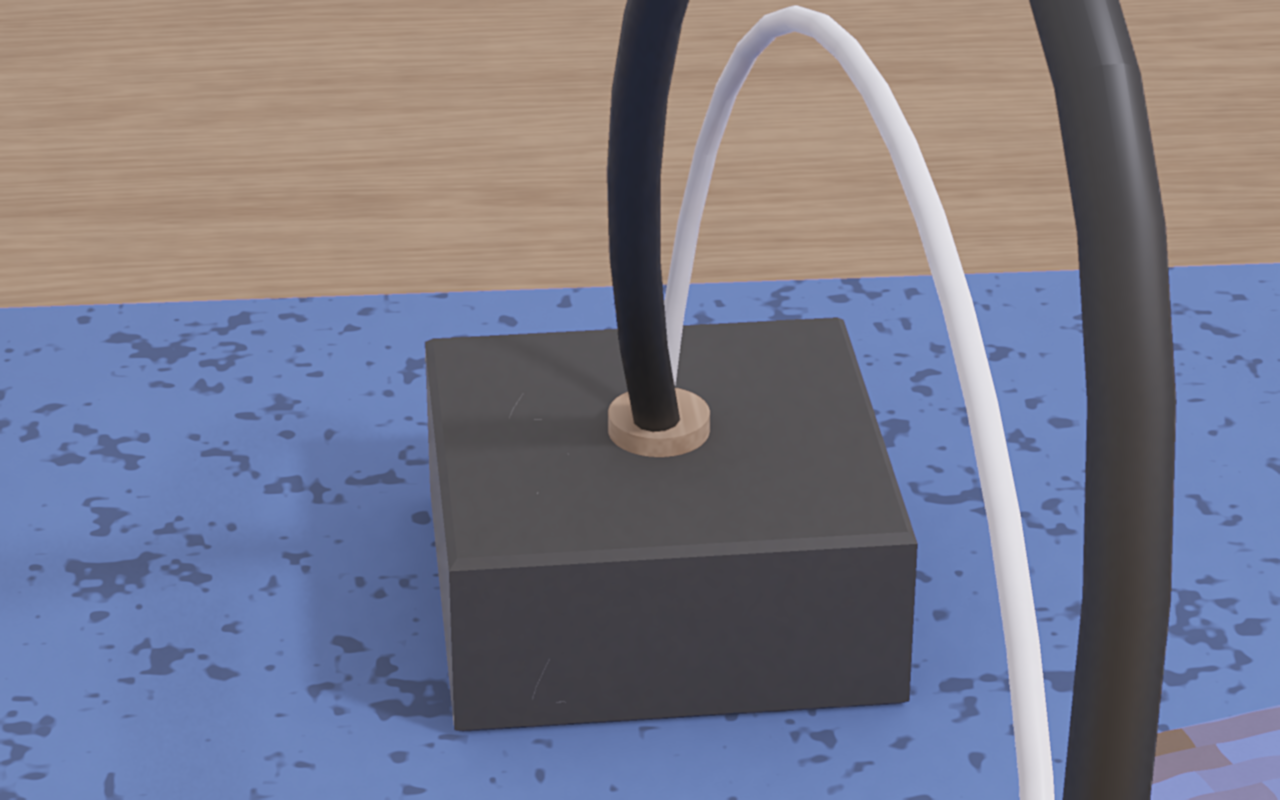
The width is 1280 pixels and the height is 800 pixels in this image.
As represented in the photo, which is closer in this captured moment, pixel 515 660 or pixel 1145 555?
pixel 1145 555

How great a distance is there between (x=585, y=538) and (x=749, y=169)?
7.470ft

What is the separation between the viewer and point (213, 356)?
905 mm

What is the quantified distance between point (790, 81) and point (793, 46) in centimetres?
8.0

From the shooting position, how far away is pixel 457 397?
79.3cm

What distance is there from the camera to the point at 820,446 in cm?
77.3

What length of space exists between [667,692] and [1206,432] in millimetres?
193

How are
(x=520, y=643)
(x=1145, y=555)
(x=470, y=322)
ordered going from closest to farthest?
(x=1145, y=555) < (x=520, y=643) < (x=470, y=322)

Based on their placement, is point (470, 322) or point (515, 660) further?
point (470, 322)

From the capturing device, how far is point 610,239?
701 mm

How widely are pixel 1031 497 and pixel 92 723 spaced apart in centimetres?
24.6

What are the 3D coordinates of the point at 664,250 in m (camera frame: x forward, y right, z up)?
(2.866, 0.021, 0.130)

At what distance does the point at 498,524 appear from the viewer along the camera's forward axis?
74.4 cm

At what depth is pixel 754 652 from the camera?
29.60 inches

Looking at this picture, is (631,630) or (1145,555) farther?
(631,630)

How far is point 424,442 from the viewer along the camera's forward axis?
866 mm

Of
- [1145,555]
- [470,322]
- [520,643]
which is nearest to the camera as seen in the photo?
[1145,555]

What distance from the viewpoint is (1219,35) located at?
10.676 feet

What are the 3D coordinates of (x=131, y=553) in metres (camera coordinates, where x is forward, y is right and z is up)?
(0.820, -0.126, -0.038)

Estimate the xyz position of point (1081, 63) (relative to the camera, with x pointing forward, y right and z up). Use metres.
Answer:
(0.415, 0.056, 0.042)

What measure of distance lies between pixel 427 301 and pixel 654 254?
0.774ft

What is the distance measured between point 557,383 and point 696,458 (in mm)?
48

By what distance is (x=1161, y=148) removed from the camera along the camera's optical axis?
3.039 m
